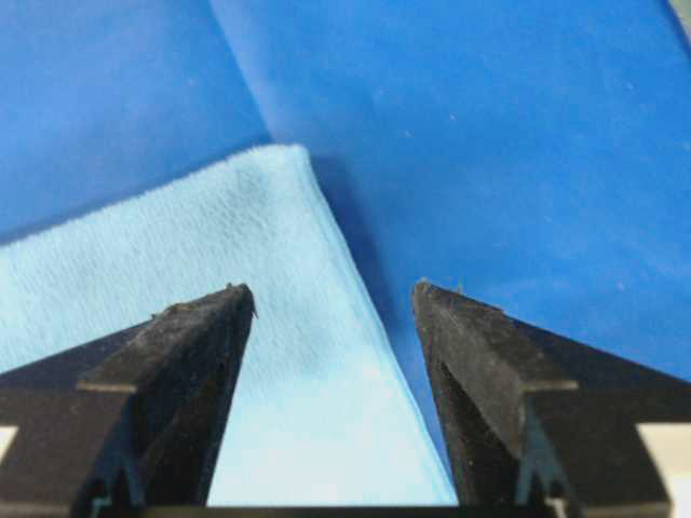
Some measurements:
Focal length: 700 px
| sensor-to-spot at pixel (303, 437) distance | 21.7 centimetres |
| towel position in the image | (195, 248) |
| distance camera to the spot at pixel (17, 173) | 22.6 centimetres |
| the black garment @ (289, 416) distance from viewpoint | not found |
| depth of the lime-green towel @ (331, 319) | not visible |
